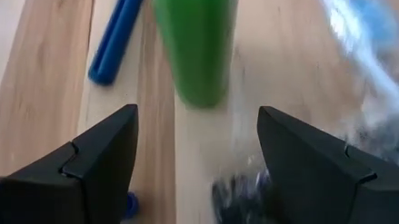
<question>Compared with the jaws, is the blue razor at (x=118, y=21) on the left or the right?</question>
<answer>Left.</answer>
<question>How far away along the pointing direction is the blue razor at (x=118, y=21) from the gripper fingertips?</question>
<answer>57 mm.</answer>
